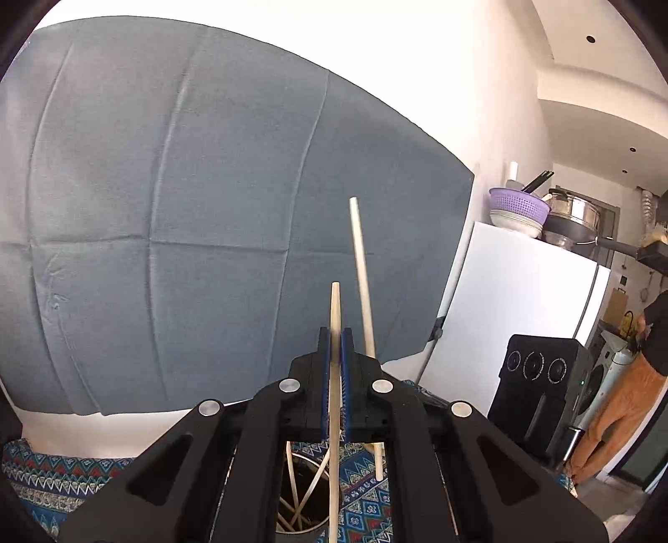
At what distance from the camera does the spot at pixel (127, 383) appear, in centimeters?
28.3 cm or so.
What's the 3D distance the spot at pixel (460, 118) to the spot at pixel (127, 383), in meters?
My estimate is 0.940 m.
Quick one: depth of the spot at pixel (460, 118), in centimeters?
Estimated at 55.4 cm.
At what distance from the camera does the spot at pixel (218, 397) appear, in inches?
Approximately 15.7 in.
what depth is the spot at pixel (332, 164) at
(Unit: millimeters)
Estimated at 389 mm.
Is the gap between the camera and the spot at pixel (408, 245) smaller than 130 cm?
Yes
